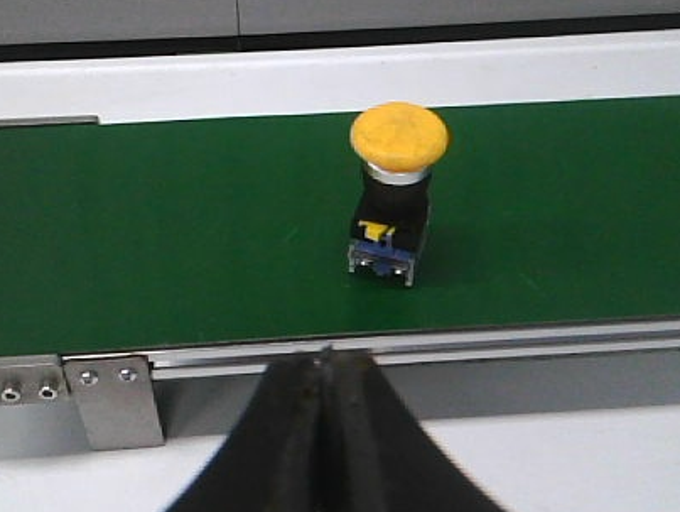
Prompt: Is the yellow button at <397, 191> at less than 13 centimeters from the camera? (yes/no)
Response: no

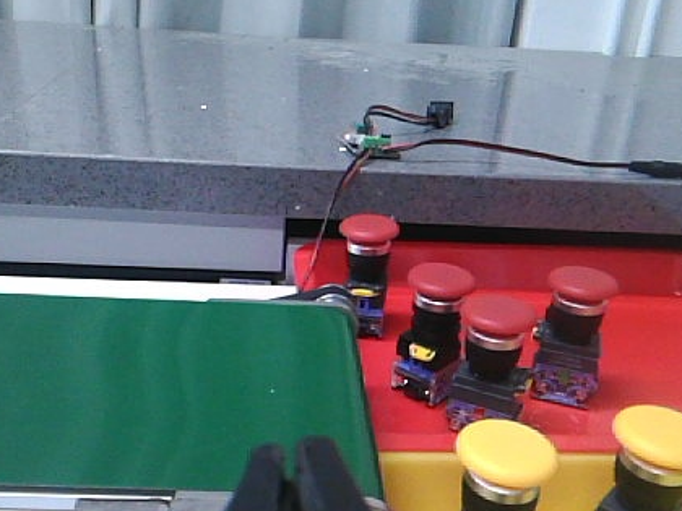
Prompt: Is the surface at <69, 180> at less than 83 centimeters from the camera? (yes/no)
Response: yes

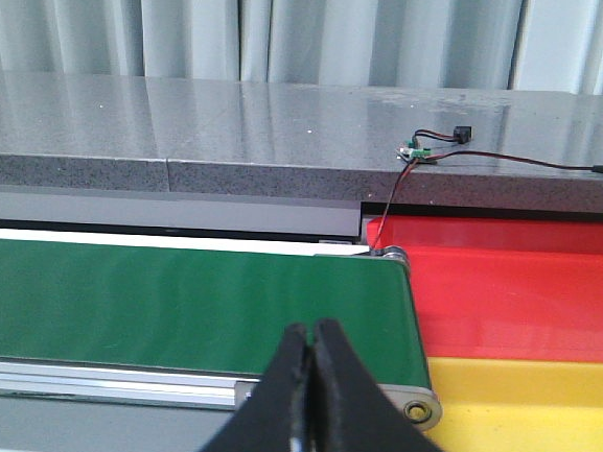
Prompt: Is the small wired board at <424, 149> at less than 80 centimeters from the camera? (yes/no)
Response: yes

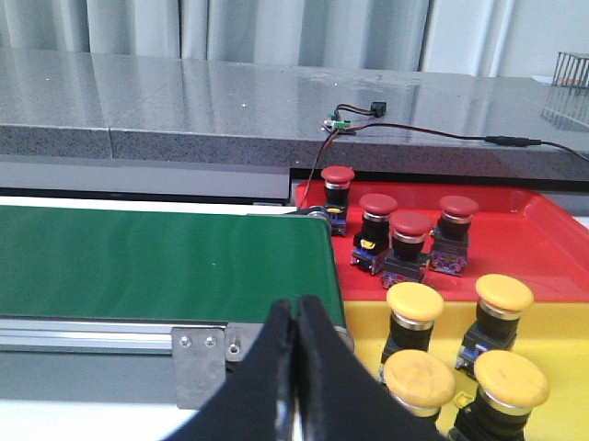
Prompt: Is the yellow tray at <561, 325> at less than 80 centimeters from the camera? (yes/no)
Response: yes

